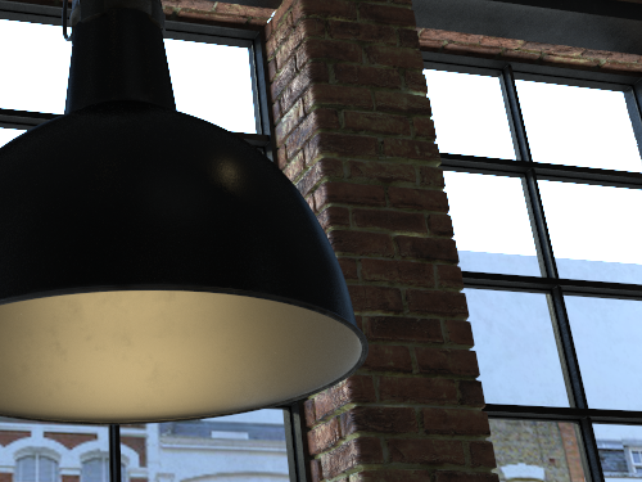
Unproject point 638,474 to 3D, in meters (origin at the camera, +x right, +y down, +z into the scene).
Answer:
(0.76, 0.57, 3.10)

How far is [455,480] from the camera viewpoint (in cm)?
254

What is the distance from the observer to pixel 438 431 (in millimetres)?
2569

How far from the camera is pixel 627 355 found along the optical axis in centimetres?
324

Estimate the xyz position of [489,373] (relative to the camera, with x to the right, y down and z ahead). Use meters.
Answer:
(0.41, 0.32, 3.04)

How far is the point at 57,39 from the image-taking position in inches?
114

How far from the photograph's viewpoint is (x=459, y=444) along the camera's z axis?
258 centimetres

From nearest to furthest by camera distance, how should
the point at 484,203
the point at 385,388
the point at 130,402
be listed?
the point at 130,402 → the point at 385,388 → the point at 484,203

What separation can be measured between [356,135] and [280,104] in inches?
11.4

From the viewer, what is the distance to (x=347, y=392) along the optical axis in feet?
8.33

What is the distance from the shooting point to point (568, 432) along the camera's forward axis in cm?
306

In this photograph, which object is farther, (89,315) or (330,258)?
(89,315)

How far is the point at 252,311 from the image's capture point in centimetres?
151

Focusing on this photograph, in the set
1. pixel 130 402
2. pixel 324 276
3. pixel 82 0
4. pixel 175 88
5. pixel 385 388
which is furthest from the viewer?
pixel 175 88

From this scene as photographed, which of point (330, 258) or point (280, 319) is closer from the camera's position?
point (330, 258)

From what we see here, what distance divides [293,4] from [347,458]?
1156 millimetres

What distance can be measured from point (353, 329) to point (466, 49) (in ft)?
7.50

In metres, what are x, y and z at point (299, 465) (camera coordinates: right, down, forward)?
(-0.05, 0.51, 2.70)

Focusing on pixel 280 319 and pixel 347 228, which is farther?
pixel 347 228

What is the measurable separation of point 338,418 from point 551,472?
683 mm

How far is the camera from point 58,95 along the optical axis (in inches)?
111

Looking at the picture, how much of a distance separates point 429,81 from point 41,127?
2238 millimetres

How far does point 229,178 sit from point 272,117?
187 centimetres
